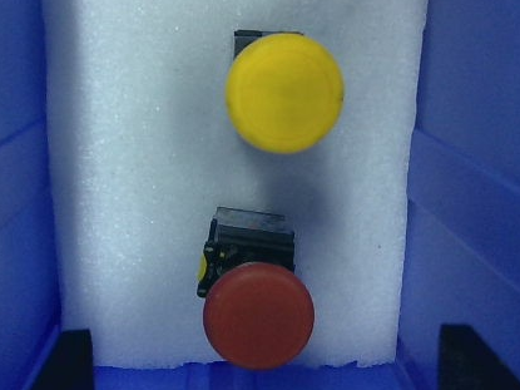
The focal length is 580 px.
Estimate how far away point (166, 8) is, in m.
0.23
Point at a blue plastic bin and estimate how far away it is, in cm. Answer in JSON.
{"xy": [518, 78], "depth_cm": 18.5}
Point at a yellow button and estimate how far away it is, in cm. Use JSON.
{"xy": [283, 83], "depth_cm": 16.9}
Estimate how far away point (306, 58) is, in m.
0.17
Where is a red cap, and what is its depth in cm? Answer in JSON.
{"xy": [258, 306], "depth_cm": 18.6}
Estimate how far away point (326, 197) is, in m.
0.25
